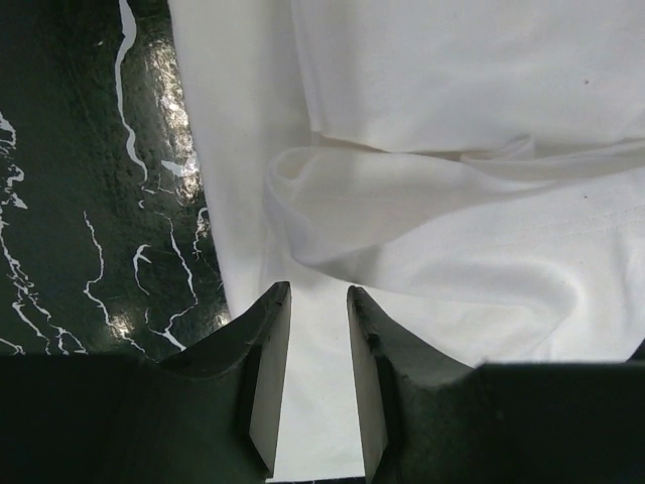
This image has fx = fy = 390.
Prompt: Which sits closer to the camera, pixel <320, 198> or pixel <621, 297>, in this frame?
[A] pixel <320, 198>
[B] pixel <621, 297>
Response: [A]

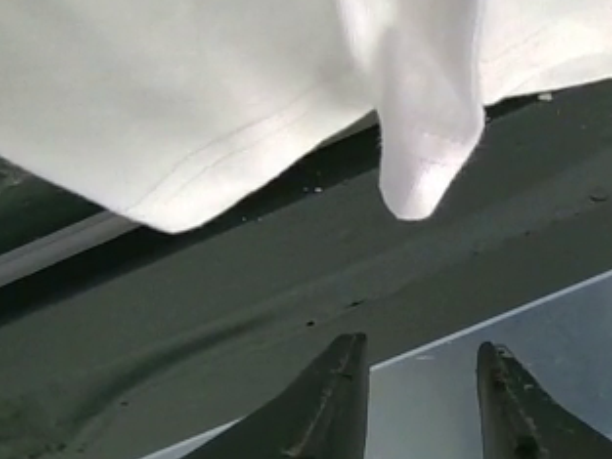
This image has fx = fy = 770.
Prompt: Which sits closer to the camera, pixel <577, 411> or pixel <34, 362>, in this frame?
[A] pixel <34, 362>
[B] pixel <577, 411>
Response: [A]

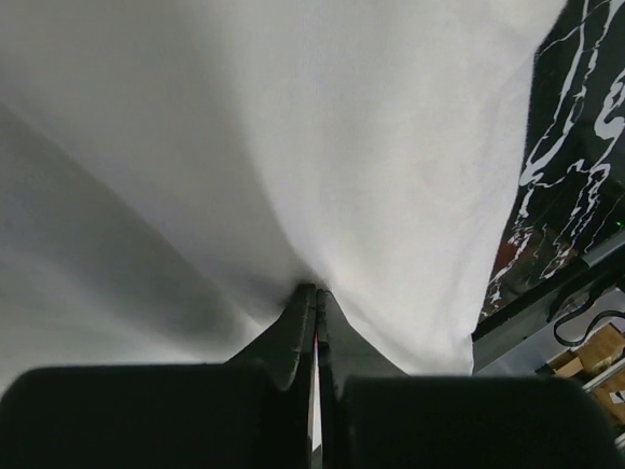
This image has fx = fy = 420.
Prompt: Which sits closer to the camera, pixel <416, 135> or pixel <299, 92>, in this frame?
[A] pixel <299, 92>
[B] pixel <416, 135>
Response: [A]

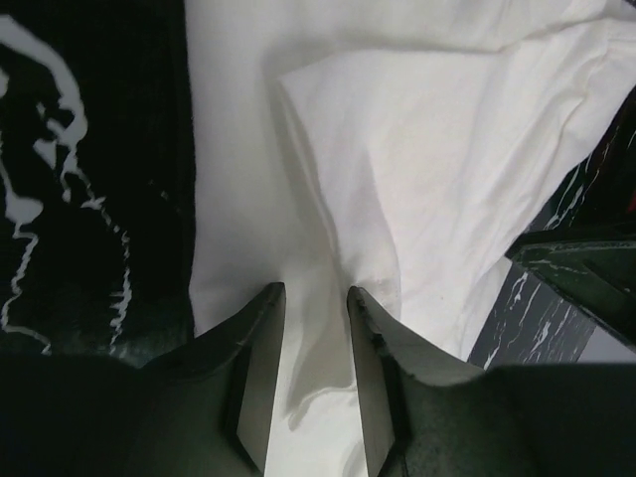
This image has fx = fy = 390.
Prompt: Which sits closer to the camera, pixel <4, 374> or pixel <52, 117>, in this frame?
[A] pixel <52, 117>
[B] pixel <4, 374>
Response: [B]

